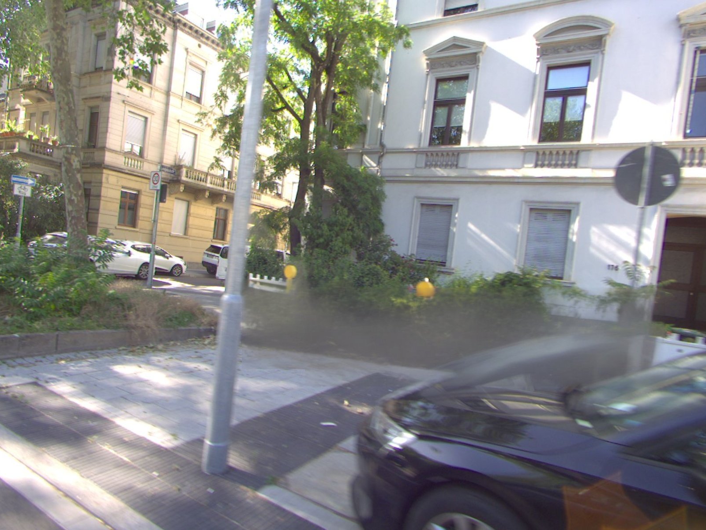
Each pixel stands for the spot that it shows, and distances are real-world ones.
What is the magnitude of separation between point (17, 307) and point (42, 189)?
62.2 ft

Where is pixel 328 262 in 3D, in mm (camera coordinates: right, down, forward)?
(-663, -69, 11682)

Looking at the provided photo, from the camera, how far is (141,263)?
57.0 ft

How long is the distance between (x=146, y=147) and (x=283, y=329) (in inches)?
843

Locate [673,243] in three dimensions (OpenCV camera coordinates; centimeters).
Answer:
(920, -59, 1267)

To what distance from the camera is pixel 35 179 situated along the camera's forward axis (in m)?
20.6

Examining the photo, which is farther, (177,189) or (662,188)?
(177,189)

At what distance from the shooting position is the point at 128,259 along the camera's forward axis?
16.6 metres

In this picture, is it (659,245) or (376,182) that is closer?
(659,245)

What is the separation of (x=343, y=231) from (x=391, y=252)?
1.57 m

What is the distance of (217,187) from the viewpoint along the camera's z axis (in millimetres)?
26724

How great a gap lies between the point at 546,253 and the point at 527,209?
4.18ft

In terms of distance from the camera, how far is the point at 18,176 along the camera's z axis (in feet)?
65.3

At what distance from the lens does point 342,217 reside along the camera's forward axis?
11962 mm

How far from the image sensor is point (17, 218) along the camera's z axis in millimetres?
19497

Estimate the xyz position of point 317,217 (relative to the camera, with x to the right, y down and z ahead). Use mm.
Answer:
(-959, -1250, 11929)

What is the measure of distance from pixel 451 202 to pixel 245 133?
10.9m

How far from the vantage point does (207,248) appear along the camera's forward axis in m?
27.8

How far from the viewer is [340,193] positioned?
1300 cm

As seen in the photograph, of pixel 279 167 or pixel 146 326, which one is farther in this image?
pixel 279 167

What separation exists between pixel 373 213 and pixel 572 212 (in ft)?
17.7

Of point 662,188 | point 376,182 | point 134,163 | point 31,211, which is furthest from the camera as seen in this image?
point 134,163

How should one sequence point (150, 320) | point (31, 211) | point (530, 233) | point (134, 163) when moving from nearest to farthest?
point (150, 320)
point (530, 233)
point (31, 211)
point (134, 163)
